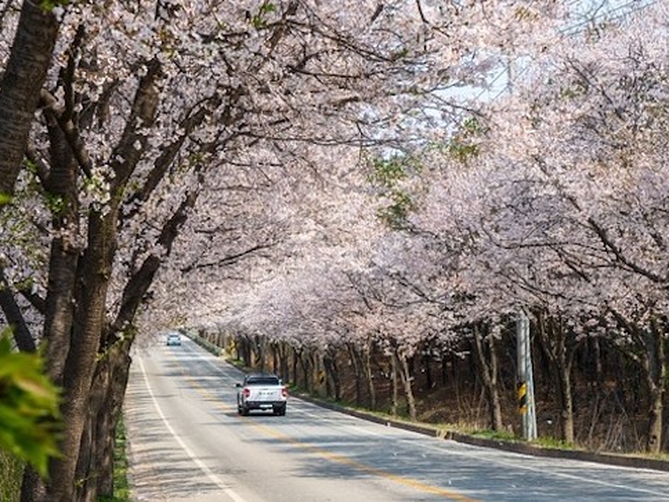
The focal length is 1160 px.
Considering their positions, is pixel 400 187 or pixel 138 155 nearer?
pixel 138 155

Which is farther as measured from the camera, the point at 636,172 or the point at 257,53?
the point at 636,172

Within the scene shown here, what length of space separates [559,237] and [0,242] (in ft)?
43.7

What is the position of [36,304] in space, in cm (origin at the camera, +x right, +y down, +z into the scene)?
(-313, 57, 1229)

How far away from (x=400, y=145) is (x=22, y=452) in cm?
956

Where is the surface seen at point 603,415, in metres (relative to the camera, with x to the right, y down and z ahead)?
(10.44, 6.39, 44.70)

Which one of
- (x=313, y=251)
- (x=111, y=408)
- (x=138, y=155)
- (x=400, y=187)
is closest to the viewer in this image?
(x=138, y=155)

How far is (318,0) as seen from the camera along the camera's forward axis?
9.88 metres

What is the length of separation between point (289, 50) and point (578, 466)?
14.1 metres

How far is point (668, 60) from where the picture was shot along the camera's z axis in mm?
22423

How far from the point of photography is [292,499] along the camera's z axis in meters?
17.8

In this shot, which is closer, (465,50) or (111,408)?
(465,50)

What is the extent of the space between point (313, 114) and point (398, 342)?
37.1m

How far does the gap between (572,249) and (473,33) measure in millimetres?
14991

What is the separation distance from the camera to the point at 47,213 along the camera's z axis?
12.6 m

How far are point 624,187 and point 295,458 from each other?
9827mm

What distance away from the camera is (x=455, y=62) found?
380 inches

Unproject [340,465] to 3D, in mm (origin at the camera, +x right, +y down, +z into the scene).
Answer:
(129, 4416, 23880)

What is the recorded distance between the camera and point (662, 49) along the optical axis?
895 inches

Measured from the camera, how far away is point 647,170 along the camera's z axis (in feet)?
65.6

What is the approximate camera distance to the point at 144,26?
7.65 m

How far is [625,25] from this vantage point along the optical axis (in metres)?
23.2

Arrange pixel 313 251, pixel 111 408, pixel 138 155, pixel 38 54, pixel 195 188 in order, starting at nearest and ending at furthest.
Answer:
pixel 38 54
pixel 138 155
pixel 195 188
pixel 111 408
pixel 313 251
